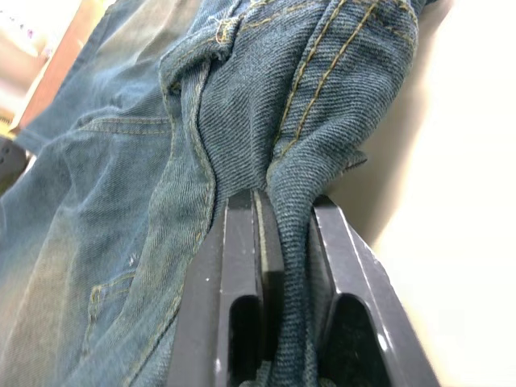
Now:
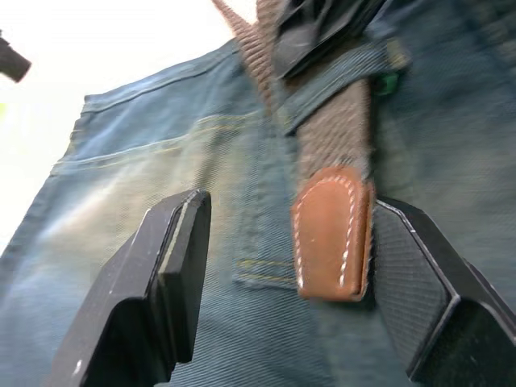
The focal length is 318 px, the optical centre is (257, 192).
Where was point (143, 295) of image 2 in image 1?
on the gripper
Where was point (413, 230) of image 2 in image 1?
on the gripper
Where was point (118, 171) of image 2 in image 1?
out of view
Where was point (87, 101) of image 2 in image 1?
out of view
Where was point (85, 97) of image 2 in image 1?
out of view
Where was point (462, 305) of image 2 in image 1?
on the gripper
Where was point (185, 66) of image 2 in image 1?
out of view
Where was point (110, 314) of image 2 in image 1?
on the gripper
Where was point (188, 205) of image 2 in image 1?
on the gripper
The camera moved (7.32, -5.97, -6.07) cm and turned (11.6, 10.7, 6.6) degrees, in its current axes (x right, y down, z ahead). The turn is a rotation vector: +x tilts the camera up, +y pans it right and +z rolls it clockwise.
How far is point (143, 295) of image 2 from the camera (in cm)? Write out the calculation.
In image 1: it moves with the camera, so can't triangulate
Estimated depth ≈ 5.9 cm
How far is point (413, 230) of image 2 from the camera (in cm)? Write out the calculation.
In image 1: it moves with the camera, so can't triangulate
Estimated depth ≈ 7.5 cm
